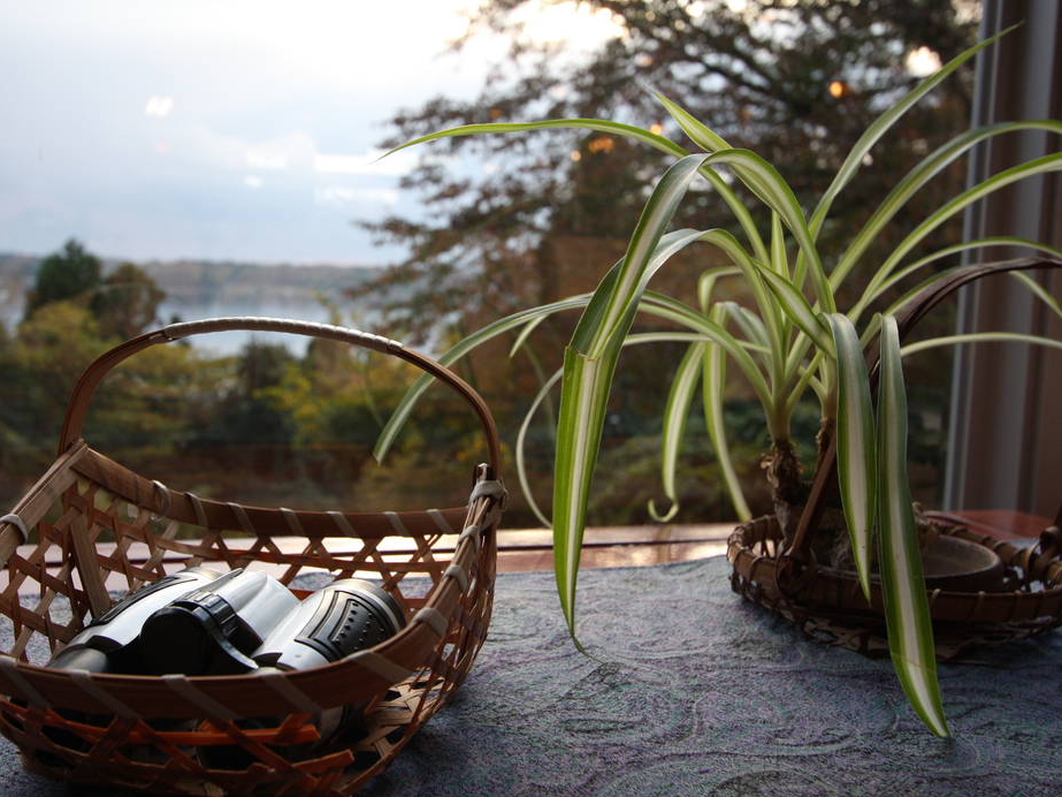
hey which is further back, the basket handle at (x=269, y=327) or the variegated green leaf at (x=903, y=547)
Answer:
Looks like the basket handle.
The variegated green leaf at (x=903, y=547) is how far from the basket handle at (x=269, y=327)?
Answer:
Around 12.1 in, point to point.
